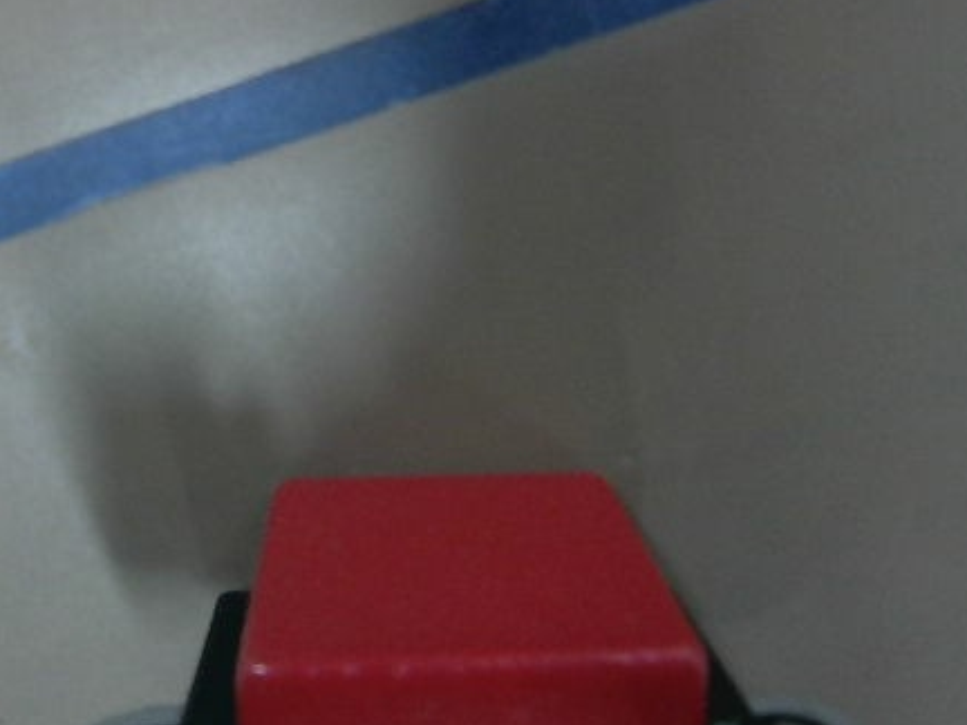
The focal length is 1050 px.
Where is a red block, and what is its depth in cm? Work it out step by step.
Pixel: (462, 638)
Opposite edges: (245, 639), (699, 639)
Apparent size = 699 − 245 = 454 px
Physical size ≈ 5.1 cm
Depth = focal length × physical size ÷ apparent size = 1050 × 5.1 ÷ 454 = 11.8 cm
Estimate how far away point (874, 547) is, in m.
0.167
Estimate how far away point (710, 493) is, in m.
0.165
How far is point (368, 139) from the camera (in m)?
0.151
